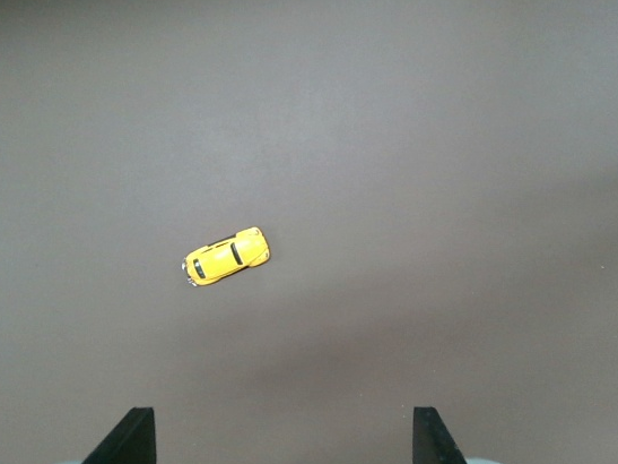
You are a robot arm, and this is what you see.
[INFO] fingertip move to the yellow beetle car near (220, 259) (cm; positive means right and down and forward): [-10, -1, 38]
